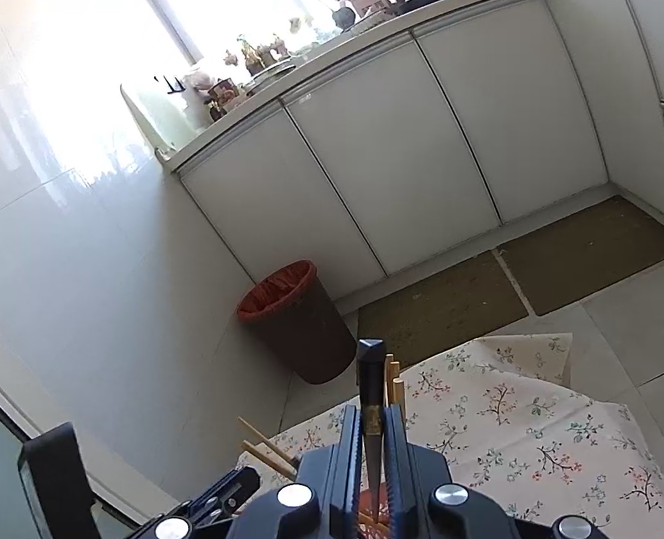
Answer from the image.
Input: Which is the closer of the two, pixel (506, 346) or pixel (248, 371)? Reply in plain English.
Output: That's pixel (506, 346).
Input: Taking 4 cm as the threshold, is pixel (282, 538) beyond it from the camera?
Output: Yes.
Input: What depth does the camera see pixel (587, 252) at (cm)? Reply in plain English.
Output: Its depth is about 95 cm.
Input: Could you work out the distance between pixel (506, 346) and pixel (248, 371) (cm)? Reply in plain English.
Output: It's about 75 cm.
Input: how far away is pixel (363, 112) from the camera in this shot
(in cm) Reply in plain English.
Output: That's 104 cm.
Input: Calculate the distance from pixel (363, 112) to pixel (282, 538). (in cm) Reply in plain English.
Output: Straight line: 110 cm.
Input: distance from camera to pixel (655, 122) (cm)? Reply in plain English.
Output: Depth: 62 cm.
